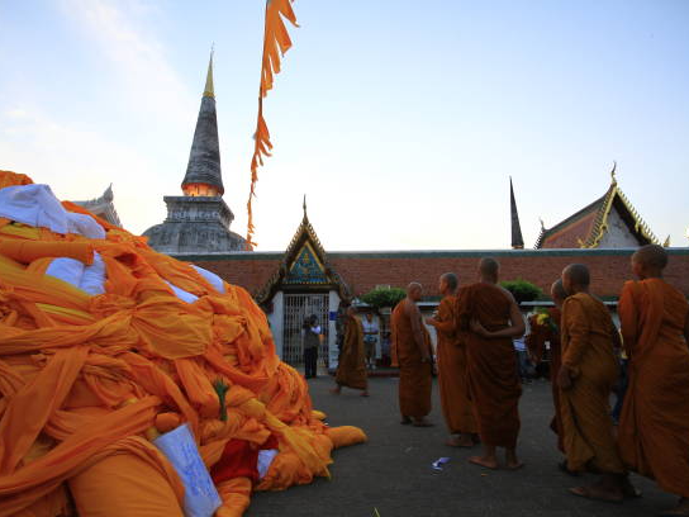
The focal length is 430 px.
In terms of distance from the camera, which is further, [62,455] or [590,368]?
[590,368]

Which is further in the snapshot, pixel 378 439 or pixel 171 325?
pixel 378 439

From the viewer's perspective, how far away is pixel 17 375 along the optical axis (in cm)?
212

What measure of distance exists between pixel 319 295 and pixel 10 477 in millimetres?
12441

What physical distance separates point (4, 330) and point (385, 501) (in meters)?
2.40

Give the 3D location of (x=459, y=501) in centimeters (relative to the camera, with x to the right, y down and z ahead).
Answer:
(74, 157, 280)

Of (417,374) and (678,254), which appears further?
(678,254)

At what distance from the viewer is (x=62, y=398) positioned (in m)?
2.15

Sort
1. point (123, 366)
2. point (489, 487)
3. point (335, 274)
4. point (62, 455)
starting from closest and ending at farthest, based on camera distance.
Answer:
point (62, 455), point (123, 366), point (489, 487), point (335, 274)

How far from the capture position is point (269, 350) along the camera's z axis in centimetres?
368

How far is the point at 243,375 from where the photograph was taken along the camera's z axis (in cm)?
303

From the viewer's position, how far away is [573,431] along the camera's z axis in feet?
10.1

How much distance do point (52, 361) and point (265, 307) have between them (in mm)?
11840

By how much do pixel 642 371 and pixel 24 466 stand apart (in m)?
3.46

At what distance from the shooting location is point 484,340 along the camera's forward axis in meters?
3.55

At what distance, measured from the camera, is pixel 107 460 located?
82.2 inches

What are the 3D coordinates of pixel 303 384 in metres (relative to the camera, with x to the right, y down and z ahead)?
(-0.40, 1.22, 4.18)

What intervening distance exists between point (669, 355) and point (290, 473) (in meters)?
2.57

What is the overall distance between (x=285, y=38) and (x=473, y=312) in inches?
105

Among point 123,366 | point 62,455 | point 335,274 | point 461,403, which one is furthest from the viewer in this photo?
point 335,274

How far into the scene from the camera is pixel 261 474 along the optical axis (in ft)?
9.57

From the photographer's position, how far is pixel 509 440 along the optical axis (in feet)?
11.2

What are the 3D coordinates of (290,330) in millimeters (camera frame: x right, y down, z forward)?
(-1775, 2360, 14215)
